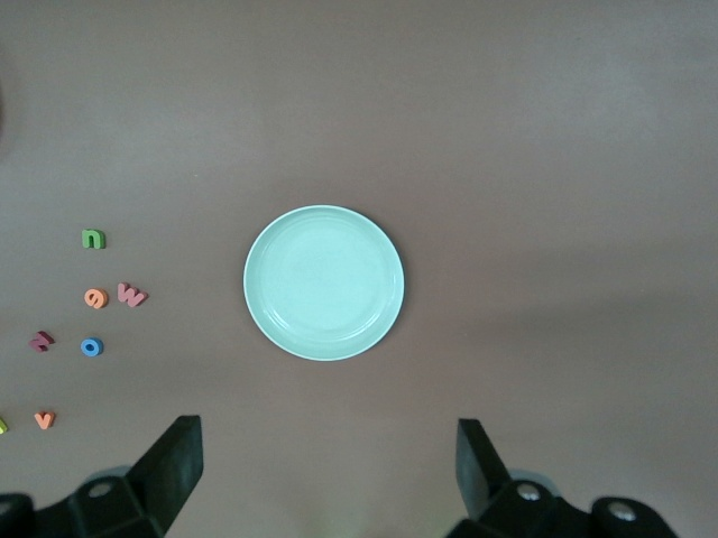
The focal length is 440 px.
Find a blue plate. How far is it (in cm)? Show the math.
Pixel: (322, 269)
Edge pixels: (244, 283), (403, 283)
Span in the image = 403 - 244 = 159 px
Physical span ≈ 19.8 cm
Depth = focal length × physical span / span in the image = 440 × 19.8 / 159 = 54.8 cm
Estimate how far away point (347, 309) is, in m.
0.565
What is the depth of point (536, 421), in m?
0.592
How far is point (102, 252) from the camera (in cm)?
56.5
